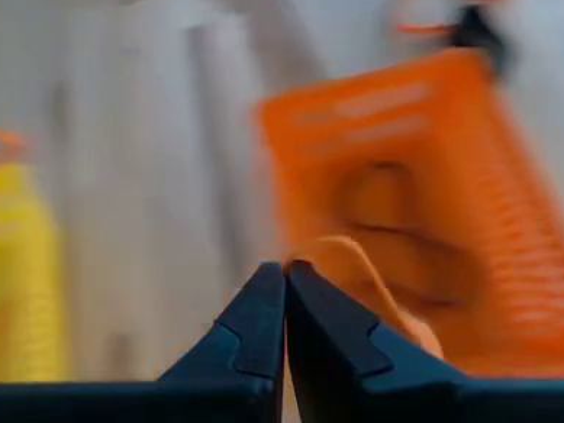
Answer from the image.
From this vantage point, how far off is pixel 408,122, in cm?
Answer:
26.7 cm
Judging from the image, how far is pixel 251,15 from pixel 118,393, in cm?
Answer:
33.5 cm
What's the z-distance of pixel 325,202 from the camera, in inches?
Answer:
10.6 in
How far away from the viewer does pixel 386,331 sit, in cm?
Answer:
7.2 cm
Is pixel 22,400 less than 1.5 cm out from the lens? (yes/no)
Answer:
No
